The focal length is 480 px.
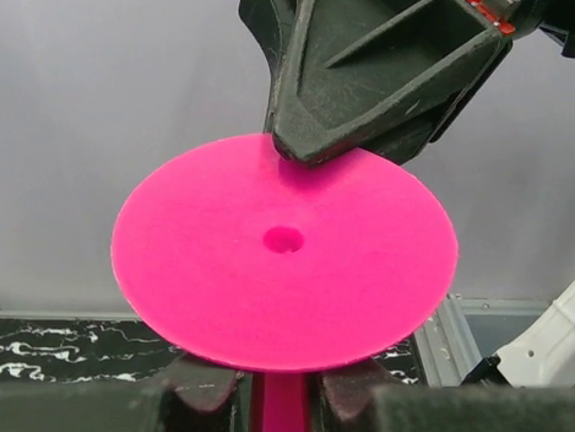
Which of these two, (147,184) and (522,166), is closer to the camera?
(147,184)

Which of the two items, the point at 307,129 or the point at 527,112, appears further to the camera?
the point at 527,112

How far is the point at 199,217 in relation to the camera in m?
0.109

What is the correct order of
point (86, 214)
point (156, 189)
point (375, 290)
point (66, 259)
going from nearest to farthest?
point (375, 290) → point (156, 189) → point (86, 214) → point (66, 259)

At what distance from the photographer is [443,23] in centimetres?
15.7

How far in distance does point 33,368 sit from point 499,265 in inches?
27.75

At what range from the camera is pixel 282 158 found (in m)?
0.126

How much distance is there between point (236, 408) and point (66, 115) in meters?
0.621

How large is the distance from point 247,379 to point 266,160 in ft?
0.197

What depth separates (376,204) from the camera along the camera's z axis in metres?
0.115

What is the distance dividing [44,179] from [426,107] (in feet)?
2.084

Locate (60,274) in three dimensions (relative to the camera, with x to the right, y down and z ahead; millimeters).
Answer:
(-360, 93, 757)

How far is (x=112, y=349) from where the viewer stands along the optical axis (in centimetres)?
69.0

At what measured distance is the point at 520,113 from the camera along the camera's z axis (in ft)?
1.975

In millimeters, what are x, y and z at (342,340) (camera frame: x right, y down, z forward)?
(10, 22, 85)

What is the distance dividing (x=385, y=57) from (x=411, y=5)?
0.027 meters

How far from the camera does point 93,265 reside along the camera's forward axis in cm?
74.4

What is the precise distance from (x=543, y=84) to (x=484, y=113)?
73 mm

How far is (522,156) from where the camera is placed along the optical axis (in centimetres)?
63.5

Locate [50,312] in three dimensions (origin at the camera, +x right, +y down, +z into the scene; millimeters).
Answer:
(-380, 155, 762)

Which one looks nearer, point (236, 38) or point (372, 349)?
point (372, 349)

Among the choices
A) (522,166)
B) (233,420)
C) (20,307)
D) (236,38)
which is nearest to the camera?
(233,420)

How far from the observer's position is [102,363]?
2.181 ft
